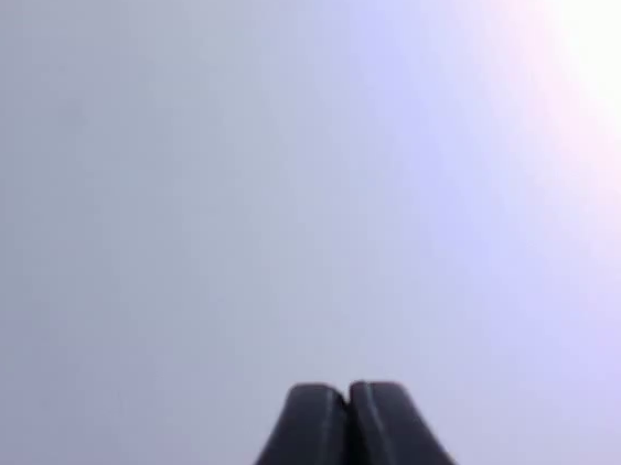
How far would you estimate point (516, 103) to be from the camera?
492 mm

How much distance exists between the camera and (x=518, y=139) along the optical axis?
494 mm

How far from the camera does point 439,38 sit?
0.47 metres

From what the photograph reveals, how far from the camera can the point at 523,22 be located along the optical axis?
0.49 m

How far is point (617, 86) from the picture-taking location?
51.1 cm

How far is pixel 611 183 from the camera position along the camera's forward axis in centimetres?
51.4

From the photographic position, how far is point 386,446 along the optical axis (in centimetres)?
9.7

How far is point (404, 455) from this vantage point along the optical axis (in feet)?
0.31

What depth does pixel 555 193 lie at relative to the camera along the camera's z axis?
503mm
